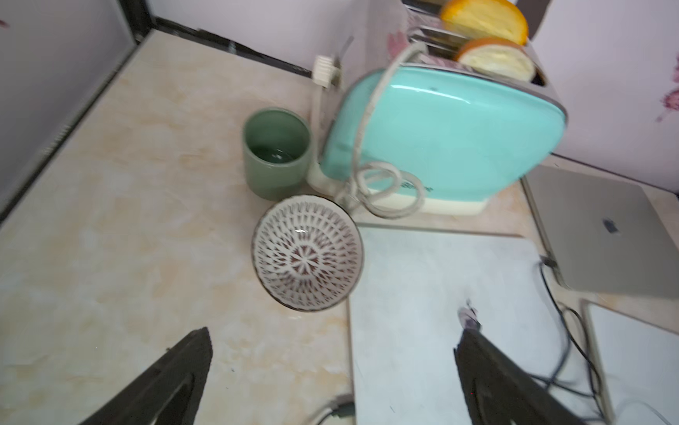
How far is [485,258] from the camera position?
1.218ft

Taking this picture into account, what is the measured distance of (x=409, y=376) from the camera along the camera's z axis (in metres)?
0.285

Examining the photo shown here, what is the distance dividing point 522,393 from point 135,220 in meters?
0.352

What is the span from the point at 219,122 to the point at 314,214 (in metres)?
0.202

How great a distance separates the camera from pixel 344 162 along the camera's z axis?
29.6 cm

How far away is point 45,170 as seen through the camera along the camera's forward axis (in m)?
0.282

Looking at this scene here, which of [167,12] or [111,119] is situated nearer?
[111,119]

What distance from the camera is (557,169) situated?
49.5 cm

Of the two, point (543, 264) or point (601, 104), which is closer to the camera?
point (543, 264)

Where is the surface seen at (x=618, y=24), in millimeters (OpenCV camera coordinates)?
(398, -252, 374)

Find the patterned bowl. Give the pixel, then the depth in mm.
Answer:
[307, 252], 302 mm

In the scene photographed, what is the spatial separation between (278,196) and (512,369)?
281 mm

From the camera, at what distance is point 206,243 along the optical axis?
0.295 m

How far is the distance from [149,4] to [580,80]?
74.2 cm

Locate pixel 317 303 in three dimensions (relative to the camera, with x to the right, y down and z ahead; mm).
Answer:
(-22, 80, 253)

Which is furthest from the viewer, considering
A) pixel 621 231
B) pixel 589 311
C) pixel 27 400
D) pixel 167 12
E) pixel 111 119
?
pixel 621 231

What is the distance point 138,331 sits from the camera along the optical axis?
0.249 metres

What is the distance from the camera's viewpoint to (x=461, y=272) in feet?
1.159
